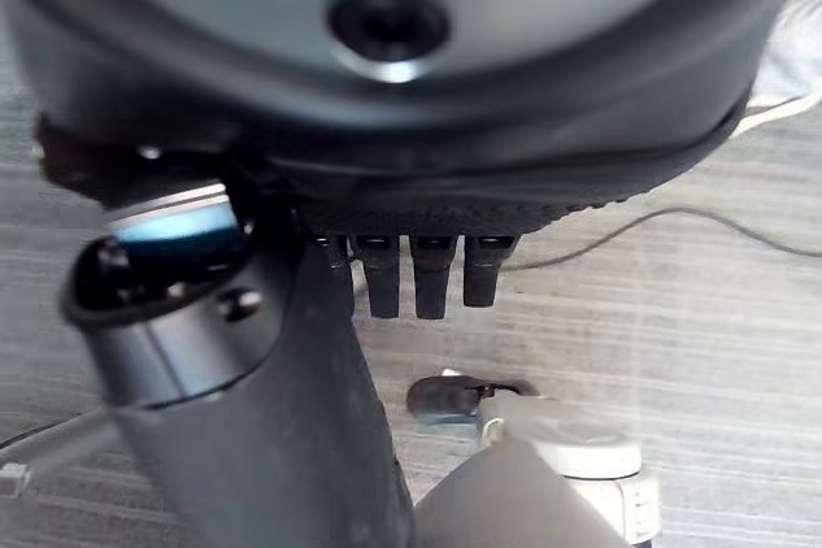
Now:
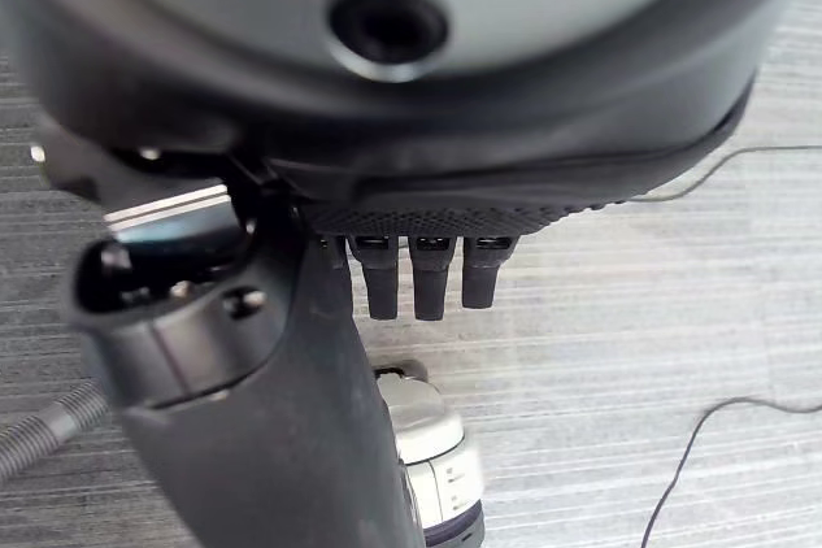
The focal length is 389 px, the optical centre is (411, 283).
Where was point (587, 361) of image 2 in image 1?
[720, 418]
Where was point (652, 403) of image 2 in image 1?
[791, 478]
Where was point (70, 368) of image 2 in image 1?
hidden
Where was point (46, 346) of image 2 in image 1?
hidden
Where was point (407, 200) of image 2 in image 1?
on the gripper
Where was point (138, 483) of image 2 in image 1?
hidden
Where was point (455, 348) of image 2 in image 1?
[571, 377]
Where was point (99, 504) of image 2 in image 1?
hidden
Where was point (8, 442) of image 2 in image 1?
hidden
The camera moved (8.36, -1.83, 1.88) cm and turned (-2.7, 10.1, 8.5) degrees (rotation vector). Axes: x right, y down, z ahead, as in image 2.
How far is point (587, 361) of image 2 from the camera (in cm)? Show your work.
In image 1: (720, 418)
Lens distortion: small
Without the rotation = (720, 418) rotated by (2.7, -10.1, -8.5) degrees = (631, 348)
Disparity in x = 631 - 587 = 44 px
Pixels from centre = 631 - 411 = 220 px
Depth = (focal length · move right - pixels from centre · move ahead) / disparity = (389 · 8.36 - 220 · 1.88) / 44 = (3252.04 - 413.6) / 44 = 2838.44 / 44 = 64.5 cm
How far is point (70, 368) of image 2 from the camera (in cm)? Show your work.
In image 1: hidden, so can't triangulate
Estimated depth ≈ 56.9 cm
